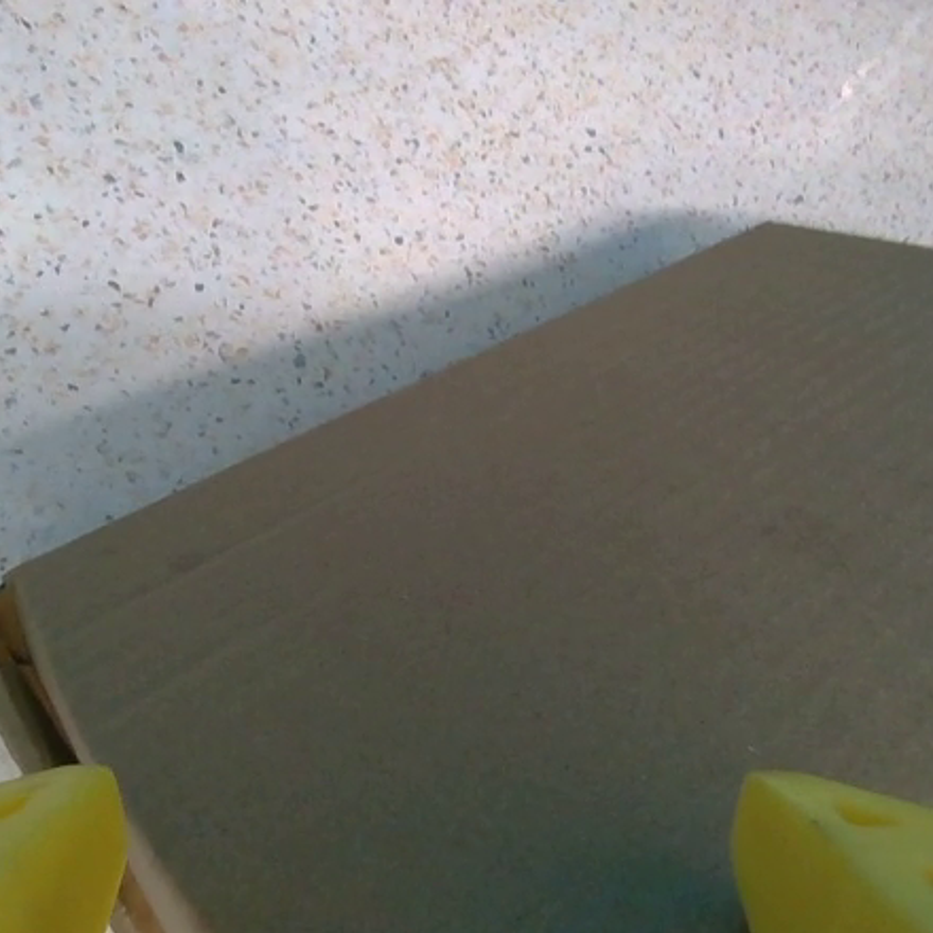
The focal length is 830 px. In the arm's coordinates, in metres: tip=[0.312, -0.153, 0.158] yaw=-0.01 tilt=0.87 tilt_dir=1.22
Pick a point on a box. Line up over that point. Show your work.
Box: pixel (586, 635)
Spot straight below the gripper: (370, 806)
Gap right in the picture ~ 0.039 m
Gap up in the picture ~ 0.026 m
Picture right, in the arm's axes = (cos(yaw), sin(yaw)) = (cos(-0.01), sin(-0.01)) = (1.000, -0.010)
Picture up, in the arm's axes = (-sin(yaw), cos(yaw)) = (0.010, 1.000)
Move = gap right * picture right + gap up * picture up = 0.039 * (1.000, -0.010) + 0.026 * (0.010, 1.000) = (0.039, 0.026) m
Goal = tip + move = (0.312, -0.153) + (0.039, 0.026) = (0.351, -0.127) m
Distance to move = sqrt(0.039**2 + 0.026**2) = 0.047 m
Lined up to begin with (within 0.02 m)? 0.047 >= 0.02, so no
